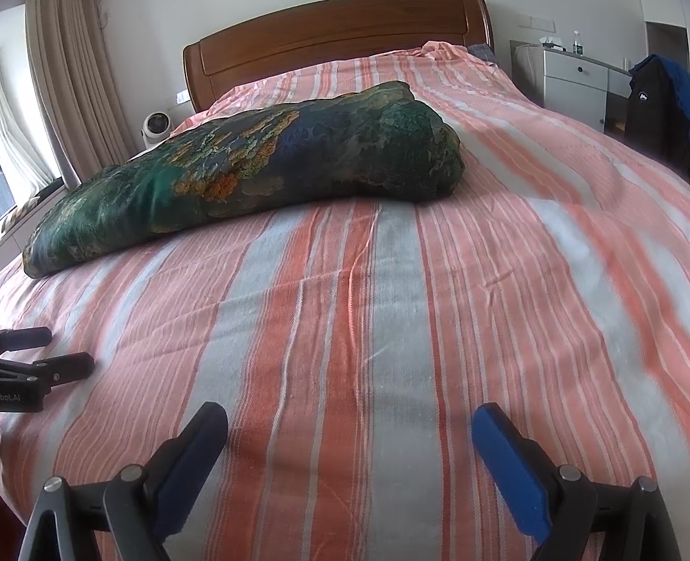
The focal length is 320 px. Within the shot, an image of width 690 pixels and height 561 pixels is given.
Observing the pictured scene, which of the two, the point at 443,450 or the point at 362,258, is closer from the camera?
the point at 443,450

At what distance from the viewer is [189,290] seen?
0.191 m

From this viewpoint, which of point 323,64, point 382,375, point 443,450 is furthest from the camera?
point 323,64

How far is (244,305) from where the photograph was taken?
169mm

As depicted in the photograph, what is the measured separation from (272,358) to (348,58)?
1.897 m

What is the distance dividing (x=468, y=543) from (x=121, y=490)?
100mm

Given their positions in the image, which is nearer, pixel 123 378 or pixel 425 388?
pixel 425 388

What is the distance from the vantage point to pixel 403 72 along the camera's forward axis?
1.317m

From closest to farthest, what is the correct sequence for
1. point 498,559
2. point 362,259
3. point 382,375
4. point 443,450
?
point 498,559
point 443,450
point 382,375
point 362,259

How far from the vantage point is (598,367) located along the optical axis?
0.094 m

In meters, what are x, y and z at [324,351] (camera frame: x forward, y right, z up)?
(0.136, -0.009, -0.030)

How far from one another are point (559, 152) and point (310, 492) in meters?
0.416

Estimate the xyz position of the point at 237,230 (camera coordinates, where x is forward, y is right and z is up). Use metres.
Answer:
(0.239, -0.083, 0.040)

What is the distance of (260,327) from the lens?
0.505 feet

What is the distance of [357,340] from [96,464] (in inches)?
5.80

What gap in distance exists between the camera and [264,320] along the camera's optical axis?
15.8 cm

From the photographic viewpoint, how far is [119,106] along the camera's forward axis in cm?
183.8

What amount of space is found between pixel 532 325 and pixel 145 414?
7.26 inches

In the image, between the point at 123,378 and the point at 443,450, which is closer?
the point at 443,450

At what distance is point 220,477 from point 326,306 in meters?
0.093

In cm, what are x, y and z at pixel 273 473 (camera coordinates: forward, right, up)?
(9.8, -2.6, -6.9)

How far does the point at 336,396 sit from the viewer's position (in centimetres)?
11.9

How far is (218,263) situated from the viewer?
20.9cm
